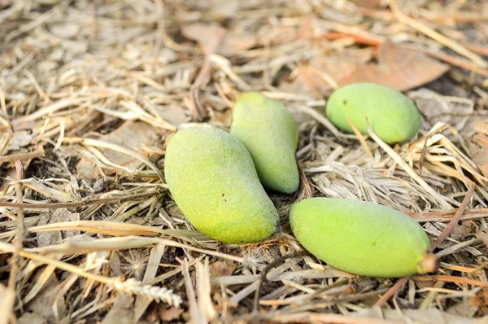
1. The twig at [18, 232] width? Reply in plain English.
Something like 0.4 centimetres.
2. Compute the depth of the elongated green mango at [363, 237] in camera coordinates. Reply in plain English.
Maybe 30.1 centimetres.
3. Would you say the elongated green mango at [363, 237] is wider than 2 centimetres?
Yes
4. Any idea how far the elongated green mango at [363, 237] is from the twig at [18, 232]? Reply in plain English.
Close to 16.7 centimetres.
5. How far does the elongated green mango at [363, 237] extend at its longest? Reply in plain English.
Maybe 7.2 centimetres.
